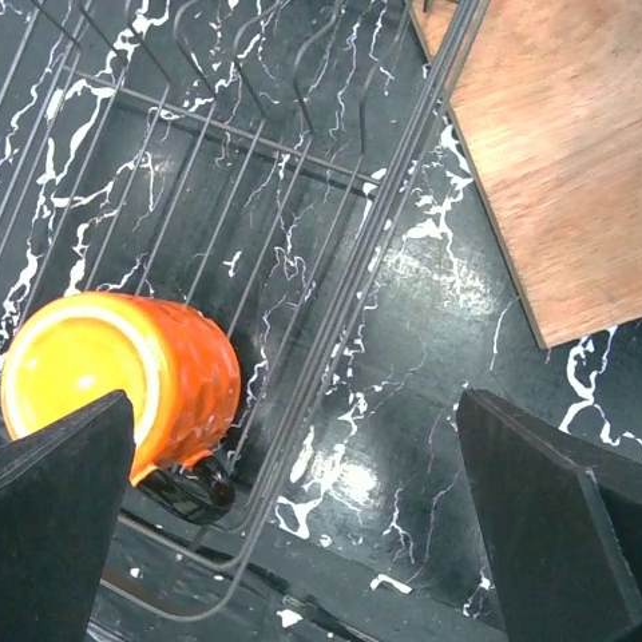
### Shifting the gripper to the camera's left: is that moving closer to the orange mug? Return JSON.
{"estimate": "yes"}

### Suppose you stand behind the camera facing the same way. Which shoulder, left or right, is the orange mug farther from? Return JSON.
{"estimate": "right"}

